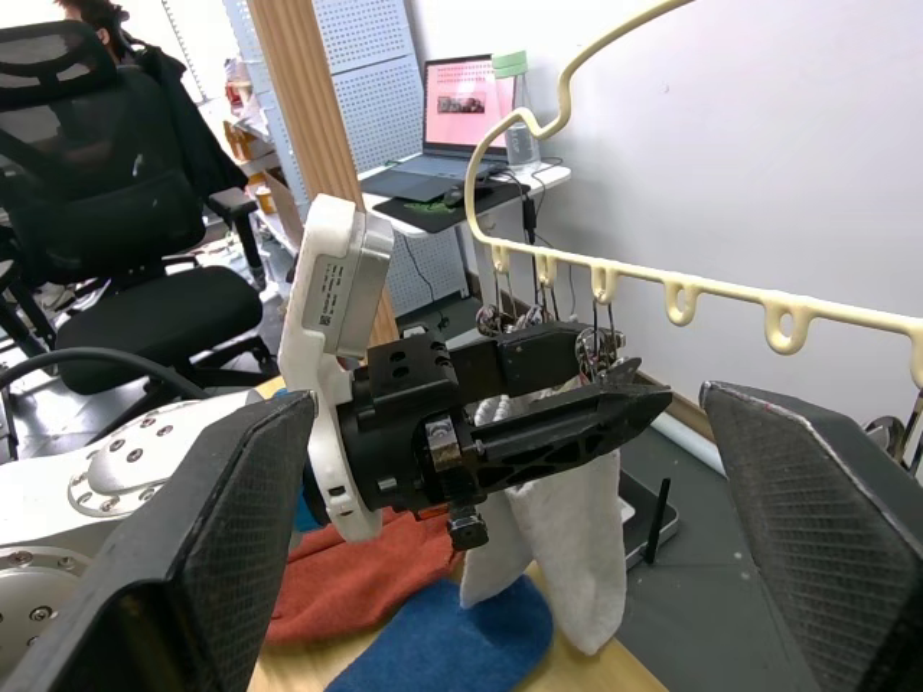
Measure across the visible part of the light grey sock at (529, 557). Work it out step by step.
Actual span ≈ 9.8 cm
Edges: (465, 561), (623, 552)
Span in the image = √((623 − 465)² + (561 − 552)²) = 158 px
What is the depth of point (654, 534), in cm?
96.4
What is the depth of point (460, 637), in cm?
36.5
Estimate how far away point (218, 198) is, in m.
1.52
